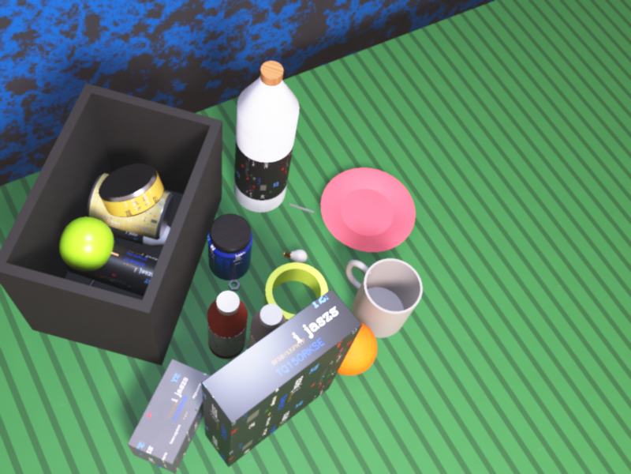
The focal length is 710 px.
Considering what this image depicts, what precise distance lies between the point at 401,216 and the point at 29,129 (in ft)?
2.38

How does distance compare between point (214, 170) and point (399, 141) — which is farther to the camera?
point (399, 141)

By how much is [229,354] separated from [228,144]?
388 mm

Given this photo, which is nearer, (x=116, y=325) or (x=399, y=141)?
(x=116, y=325)

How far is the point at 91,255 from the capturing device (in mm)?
944

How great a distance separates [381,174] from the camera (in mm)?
1237

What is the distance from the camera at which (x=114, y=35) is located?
1262mm

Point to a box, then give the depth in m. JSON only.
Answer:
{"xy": [277, 377], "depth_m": 0.777}

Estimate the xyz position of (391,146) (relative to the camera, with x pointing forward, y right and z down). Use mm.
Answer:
(1284, 138, -164)

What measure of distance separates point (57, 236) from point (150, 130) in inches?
7.96

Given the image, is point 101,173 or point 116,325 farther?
point 101,173

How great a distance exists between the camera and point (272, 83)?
0.94 meters

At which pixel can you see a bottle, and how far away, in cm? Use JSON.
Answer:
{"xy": [227, 325], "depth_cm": 95.8}

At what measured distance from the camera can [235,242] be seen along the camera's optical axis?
103.6 cm

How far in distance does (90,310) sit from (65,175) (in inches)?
7.95

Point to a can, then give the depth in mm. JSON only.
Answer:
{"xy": [131, 190], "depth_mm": 962}

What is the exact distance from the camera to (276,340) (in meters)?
0.80

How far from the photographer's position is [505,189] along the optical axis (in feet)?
4.18

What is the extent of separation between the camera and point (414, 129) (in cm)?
130.7

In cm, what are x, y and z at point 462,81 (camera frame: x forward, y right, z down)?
(137.4, 28.5, -30.1)
